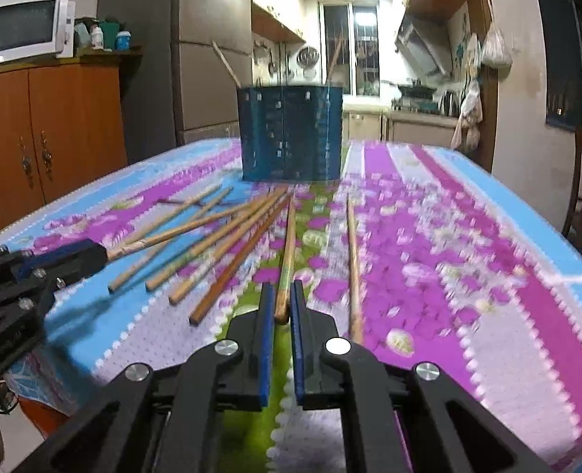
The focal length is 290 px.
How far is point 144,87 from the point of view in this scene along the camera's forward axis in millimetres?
940

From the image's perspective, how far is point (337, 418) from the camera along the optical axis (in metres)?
0.106

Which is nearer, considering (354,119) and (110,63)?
(110,63)

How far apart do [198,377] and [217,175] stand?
0.425 metres

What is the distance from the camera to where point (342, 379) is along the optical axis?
0.072 metres

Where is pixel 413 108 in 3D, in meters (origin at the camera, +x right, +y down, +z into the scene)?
(0.980, -0.995, 1.972)

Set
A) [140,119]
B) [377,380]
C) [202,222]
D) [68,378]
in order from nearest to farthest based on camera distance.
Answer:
[377,380] < [68,378] < [202,222] < [140,119]

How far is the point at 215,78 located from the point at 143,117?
0.344m

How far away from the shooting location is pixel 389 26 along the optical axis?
2748 millimetres

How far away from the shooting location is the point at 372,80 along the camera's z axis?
10.592 feet

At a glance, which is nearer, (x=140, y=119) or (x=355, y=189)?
(x=355, y=189)

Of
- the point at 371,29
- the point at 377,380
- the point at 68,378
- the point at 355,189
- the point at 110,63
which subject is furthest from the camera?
the point at 371,29

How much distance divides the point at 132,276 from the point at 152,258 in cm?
2.9

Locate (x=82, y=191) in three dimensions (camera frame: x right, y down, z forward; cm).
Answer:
(-38.7, -7.9, 42.7)

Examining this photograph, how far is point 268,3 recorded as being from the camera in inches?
71.41

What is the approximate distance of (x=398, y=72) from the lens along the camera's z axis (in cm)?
293.0

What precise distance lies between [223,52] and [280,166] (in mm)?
1005

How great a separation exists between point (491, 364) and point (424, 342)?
0.144ft

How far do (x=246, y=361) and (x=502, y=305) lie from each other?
181 mm

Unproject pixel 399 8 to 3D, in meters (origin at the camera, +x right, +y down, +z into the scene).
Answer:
(0.980, -1.981, 1.798)

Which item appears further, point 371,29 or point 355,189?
point 371,29

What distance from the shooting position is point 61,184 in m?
0.721

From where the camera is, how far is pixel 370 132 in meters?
2.959
